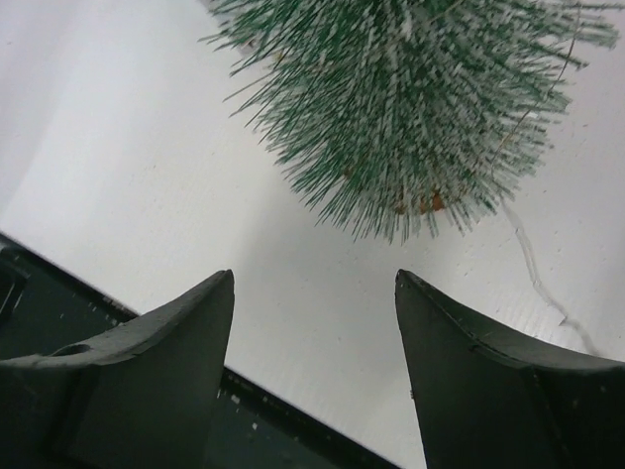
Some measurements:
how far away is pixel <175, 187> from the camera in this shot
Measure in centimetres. Roughly 29.8 centimetres.
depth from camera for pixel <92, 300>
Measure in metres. I'd estimate 0.299 metres.
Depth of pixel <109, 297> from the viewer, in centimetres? Approximately 29.7 centimetres.
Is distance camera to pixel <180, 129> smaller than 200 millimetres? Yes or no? no
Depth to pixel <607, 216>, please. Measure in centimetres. I'd say 21.3 centimetres.
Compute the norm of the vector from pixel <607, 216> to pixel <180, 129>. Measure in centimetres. Roughly 29.5 centimetres.
